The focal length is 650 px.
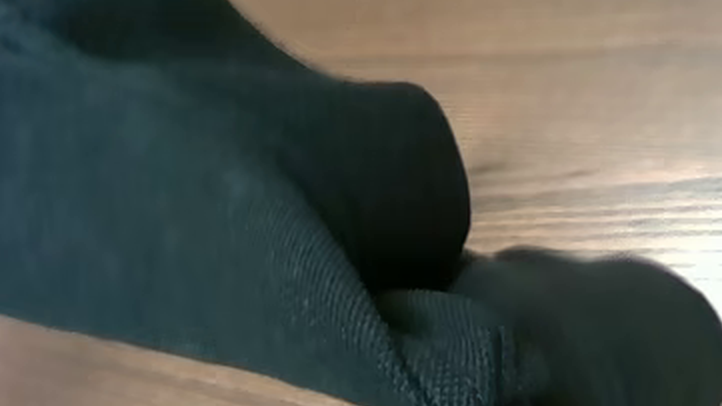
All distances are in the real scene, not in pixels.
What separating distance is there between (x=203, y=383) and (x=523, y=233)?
27.7 centimetres

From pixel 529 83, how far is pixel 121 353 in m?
0.41

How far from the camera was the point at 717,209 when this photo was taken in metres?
0.39

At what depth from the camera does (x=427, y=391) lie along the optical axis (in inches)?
3.36

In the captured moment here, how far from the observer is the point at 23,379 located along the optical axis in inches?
24.79

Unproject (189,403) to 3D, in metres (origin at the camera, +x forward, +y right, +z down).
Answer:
(0.539, -0.130, 0.155)

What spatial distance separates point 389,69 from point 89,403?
14.67 inches

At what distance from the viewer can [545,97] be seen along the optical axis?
18.47 inches

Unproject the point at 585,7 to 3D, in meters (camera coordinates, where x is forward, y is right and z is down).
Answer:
(0.475, 0.172, -0.151)

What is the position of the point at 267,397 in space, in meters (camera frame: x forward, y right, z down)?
(0.507, -0.067, 0.144)

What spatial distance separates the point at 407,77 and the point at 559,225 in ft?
0.60

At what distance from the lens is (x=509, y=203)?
18.05 inches

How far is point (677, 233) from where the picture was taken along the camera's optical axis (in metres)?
0.40

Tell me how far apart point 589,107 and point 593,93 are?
0.01 metres

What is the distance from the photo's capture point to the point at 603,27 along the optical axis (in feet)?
1.52

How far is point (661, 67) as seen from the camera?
0.43 metres

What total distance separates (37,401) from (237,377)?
20.5cm

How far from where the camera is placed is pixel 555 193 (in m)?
0.44
